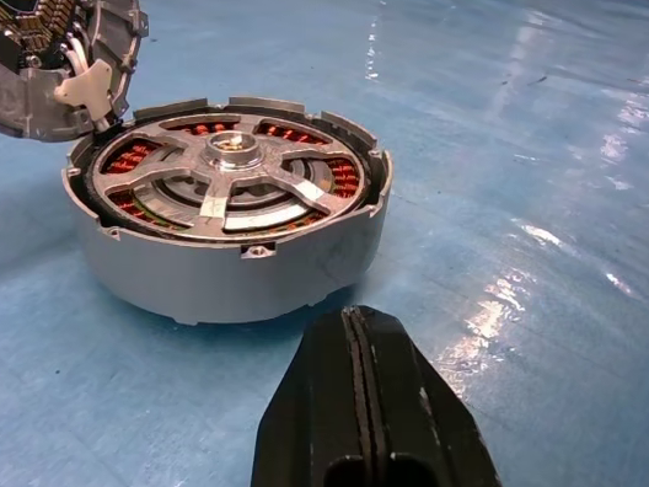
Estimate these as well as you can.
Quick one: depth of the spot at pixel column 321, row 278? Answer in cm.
Estimated at 12.9 cm.
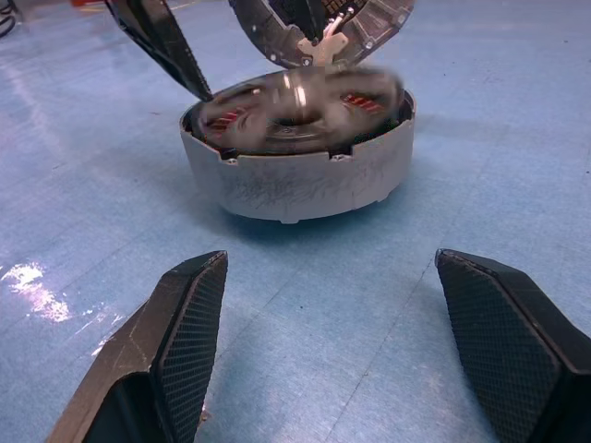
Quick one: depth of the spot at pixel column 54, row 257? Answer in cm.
Estimated at 15.2 cm.
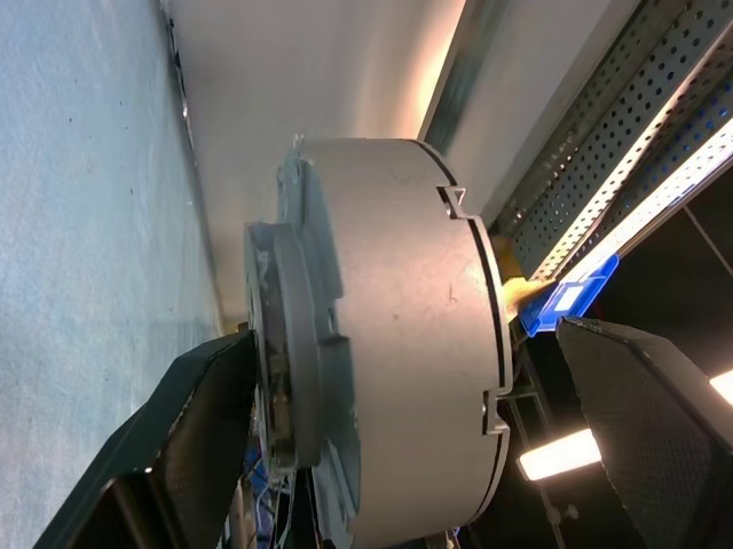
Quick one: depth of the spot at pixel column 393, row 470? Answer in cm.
Estimated at 8.0 cm.
